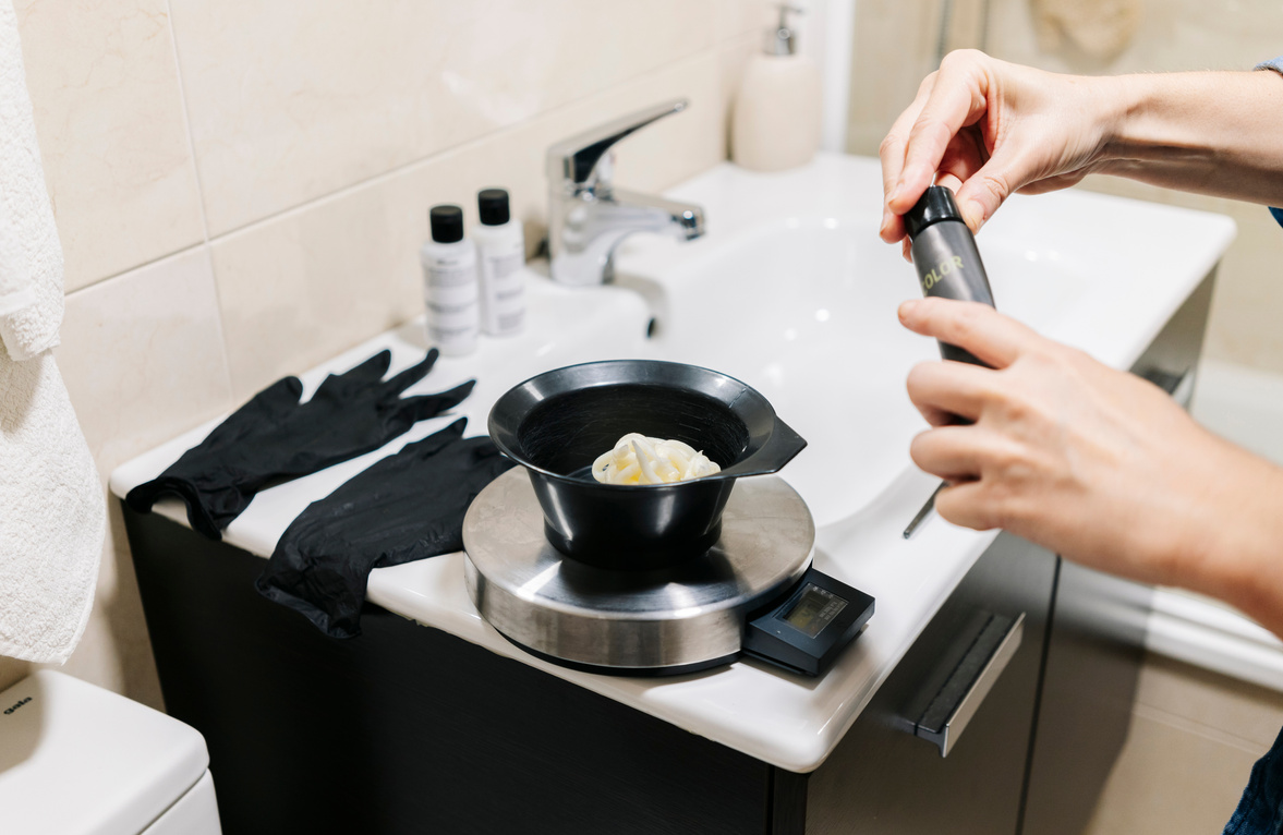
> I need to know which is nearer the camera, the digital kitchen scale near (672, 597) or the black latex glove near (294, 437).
Looks like the digital kitchen scale.
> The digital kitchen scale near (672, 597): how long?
Around 19.9 cm long.
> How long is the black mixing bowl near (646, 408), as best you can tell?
Best guess, 15.0 cm.
